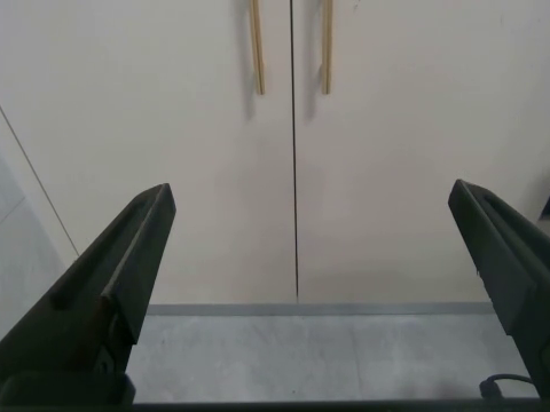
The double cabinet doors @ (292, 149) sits 53.0 centimetres from the camera.
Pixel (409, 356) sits 75.0 centimetres from the camera.
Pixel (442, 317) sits 81.4 centimetres from the camera.
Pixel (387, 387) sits 70.5 centimetres from the camera.
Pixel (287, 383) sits 71.9 centimetres from the camera.
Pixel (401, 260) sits 66.0 centimetres from the camera.
